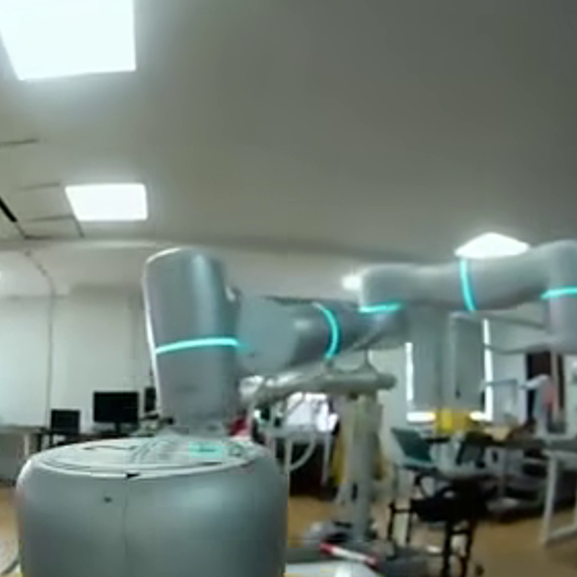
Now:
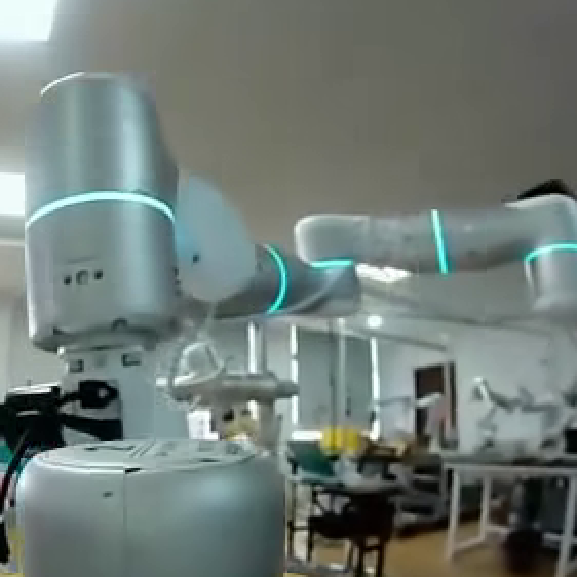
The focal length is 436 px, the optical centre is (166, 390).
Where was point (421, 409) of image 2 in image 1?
[531, 391]
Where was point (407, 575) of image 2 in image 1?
[497, 561]
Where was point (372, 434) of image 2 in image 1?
[484, 415]
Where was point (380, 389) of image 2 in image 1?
[493, 369]
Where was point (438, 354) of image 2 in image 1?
[543, 334]
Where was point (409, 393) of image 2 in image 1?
[519, 374]
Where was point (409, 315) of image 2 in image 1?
hidden
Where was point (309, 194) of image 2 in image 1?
[404, 183]
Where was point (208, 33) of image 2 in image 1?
[282, 48]
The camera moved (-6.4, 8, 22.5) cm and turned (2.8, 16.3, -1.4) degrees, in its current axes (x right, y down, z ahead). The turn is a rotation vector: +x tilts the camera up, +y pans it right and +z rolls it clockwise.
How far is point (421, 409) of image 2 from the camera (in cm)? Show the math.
In image 1: (531, 391)
Lens distortion: too large to triangulate
Depth ≈ 444.9 cm
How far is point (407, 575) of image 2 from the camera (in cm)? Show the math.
In image 1: (497, 561)
Lens distortion: too large to triangulate
Depth ≈ 238.2 cm
